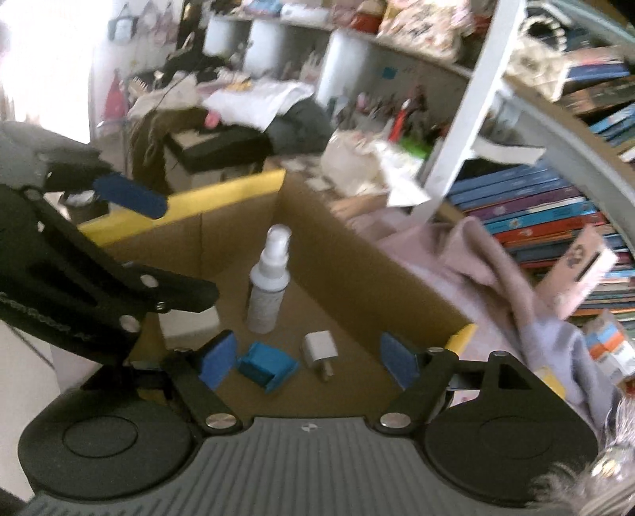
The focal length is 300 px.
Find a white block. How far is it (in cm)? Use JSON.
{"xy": [190, 324], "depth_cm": 23.3}
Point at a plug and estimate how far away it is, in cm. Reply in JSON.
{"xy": [319, 351], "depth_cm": 26.1}
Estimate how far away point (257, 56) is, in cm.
85.5
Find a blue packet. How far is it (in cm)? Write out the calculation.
Location: (268, 365)
Opposite edges: (247, 351), (286, 380)
Apparent span = √((286 - 247)² + (380 - 351)²) = 49 px
True span ≈ 4.3 cm
Depth = focal length × true span / apparent span = 300 × 4.3 / 49 = 26.3 cm
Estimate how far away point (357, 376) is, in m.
0.280
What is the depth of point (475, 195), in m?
0.505
